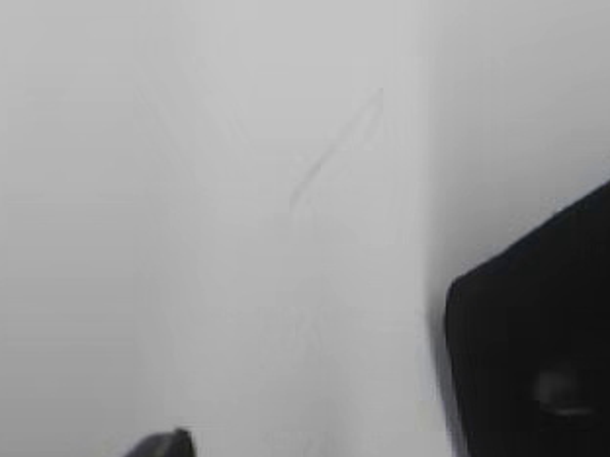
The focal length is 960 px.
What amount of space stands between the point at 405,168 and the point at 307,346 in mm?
71

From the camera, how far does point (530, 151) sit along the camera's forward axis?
0.316 m

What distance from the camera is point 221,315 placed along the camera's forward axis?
278mm

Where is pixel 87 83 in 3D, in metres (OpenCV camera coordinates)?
(-0.067, -0.045, 0.308)

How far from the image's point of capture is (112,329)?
0.883 feet

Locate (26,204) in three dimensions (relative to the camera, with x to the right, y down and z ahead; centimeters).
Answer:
(-8.0, -0.7, 28.6)

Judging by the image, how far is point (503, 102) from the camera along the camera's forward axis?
1.069 ft

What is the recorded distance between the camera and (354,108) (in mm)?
319

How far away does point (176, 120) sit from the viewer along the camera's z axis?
0.307 metres

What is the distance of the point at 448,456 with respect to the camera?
0.864 ft

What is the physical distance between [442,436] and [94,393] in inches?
3.75

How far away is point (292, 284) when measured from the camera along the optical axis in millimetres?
286

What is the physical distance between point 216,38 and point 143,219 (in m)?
0.072

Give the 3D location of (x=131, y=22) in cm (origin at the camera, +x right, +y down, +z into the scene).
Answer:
(-5.6, -6.7, 32.2)

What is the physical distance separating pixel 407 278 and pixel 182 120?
0.087 metres

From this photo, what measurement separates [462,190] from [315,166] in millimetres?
48

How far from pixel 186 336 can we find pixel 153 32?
10.8cm

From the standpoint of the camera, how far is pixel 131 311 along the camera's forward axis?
273 mm
